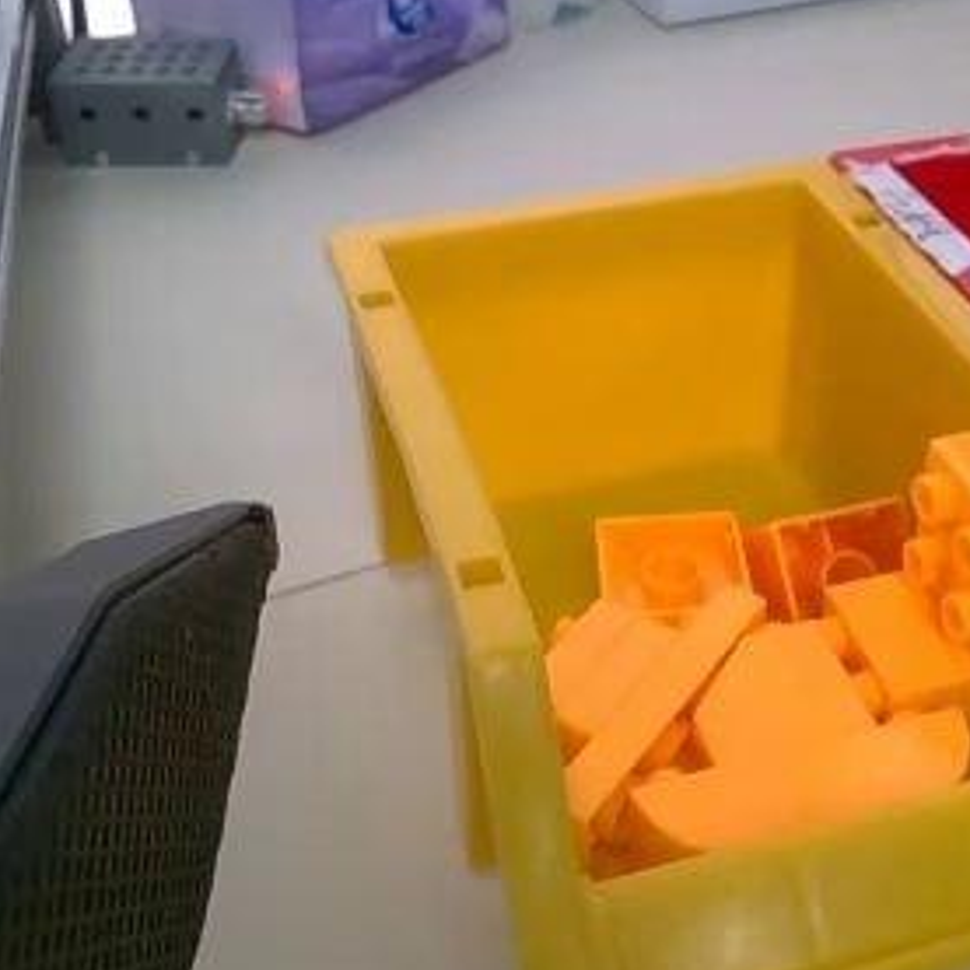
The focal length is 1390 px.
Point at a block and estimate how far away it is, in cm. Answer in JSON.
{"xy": [663, 562], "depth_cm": 28.1}
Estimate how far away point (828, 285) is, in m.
0.31
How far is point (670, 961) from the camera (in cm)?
20.3
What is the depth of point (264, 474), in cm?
34.8
